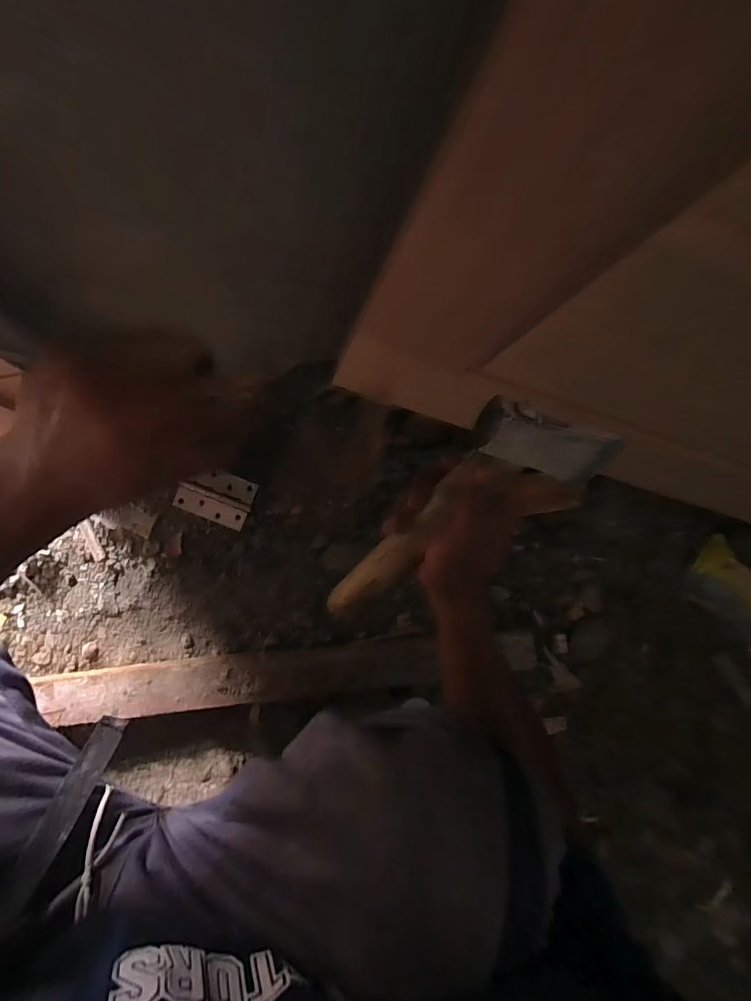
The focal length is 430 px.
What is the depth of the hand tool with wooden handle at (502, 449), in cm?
33.6
